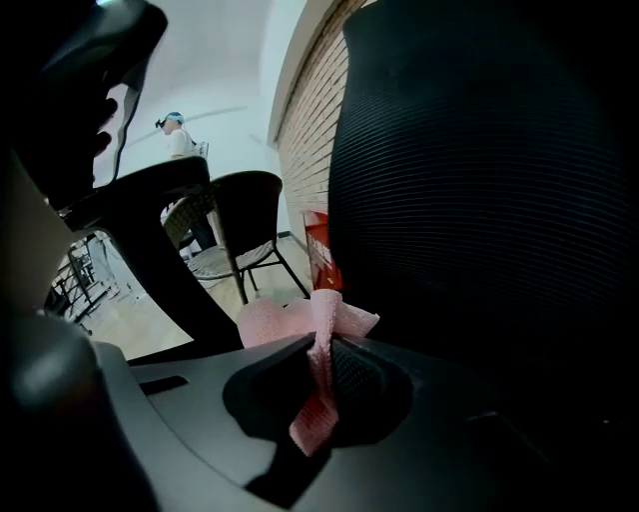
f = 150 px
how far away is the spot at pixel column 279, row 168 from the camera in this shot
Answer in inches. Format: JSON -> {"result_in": 80.9}
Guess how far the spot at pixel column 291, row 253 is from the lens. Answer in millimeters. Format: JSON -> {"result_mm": 1844}
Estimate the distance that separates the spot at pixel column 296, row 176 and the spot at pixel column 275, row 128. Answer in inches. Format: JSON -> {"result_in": 32.7}
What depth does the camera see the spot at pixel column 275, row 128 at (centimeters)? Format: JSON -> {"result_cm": 145.6}
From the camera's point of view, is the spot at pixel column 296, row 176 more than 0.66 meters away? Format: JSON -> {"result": true}
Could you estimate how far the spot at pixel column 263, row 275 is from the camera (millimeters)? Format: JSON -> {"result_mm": 1389}
